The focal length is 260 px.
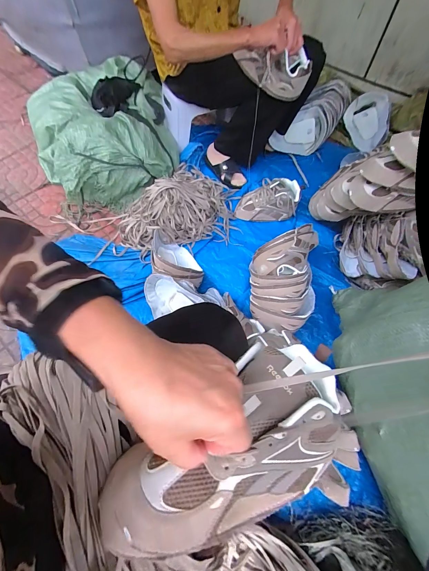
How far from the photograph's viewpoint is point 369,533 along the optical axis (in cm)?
54.9

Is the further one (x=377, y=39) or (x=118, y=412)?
(x=377, y=39)

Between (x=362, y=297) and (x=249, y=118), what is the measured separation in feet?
2.32

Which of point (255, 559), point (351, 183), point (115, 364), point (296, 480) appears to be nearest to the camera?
point (115, 364)

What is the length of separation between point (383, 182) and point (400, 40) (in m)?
0.87

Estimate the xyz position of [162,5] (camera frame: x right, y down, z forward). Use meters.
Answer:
(-0.133, -0.722, 0.667)

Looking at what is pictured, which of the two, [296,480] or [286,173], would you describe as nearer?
[296,480]

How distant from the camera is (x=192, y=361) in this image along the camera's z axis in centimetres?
18.9

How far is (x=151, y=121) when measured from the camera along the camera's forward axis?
1.02 metres

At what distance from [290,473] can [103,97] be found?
1250 millimetres

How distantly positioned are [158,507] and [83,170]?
3.209ft

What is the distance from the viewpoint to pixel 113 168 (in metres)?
0.91

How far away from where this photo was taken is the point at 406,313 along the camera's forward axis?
501 millimetres

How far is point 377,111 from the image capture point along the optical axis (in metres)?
1.10

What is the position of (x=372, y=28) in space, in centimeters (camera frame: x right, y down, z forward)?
(62.5, -101.7, 102.4)

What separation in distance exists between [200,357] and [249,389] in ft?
0.27

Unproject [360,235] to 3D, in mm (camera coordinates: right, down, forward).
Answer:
(437, -149, 776)

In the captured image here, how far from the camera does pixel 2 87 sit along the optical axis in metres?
1.52

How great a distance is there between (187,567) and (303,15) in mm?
1692

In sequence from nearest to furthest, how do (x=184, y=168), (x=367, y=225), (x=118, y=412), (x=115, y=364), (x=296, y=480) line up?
(x=115, y=364) < (x=296, y=480) < (x=118, y=412) < (x=367, y=225) < (x=184, y=168)

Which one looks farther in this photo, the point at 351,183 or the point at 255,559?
the point at 351,183

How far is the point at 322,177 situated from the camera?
111.0 cm

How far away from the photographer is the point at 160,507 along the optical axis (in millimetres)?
211
